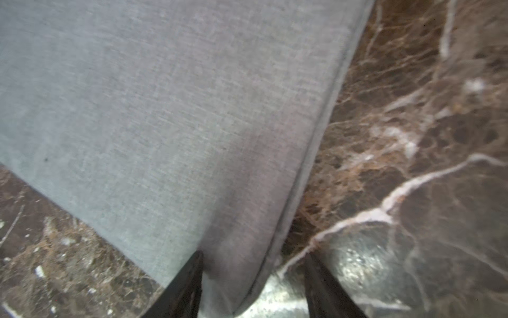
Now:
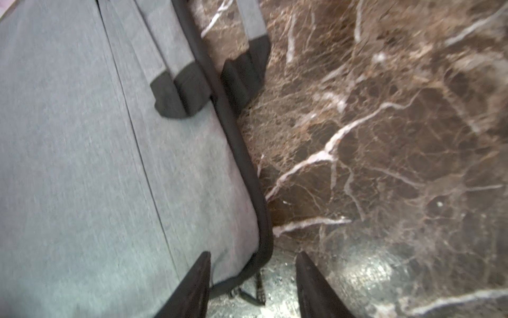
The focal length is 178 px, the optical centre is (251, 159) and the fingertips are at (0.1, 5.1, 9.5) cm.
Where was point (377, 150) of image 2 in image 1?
[457, 219]
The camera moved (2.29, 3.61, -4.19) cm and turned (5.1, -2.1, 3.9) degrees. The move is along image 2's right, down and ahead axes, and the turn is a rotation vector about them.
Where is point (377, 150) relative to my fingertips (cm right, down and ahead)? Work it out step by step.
Same point in image 1: (457, 219)
Lens distortion: small
With the camera's turn undone = (457, 219) rotated by (-5.1, 2.1, -3.9) degrees = (485, 225)
Parallax in x = 485 − 377 = 108 px
Pixels from centre = 485 − 251 = 234 px
Depth = (focal length × move right − pixels from centre × move ahead) / parallax = (178 × 2.29 − 234 × (-4.19)) / 108 = (407.62 − (-980.46)) / 108 = 1388.08 / 108 = 12.9 cm
Right of the camera = (x − centre x) × depth / focal length = (377 − 251) × 12.9 / 178 = 9.1 cm
Down from the camera = (y − centre y) × depth / focal length = (150 − 159) × 12.9 / 178 = -0.7 cm
From the fingertips = (right, down, depth) − fingertips = (9.1, -0.7, 12.9) − (0.1, 5.1, 9.5) = (9.0, -5.8, 3.4) cm
Between the fingers? no
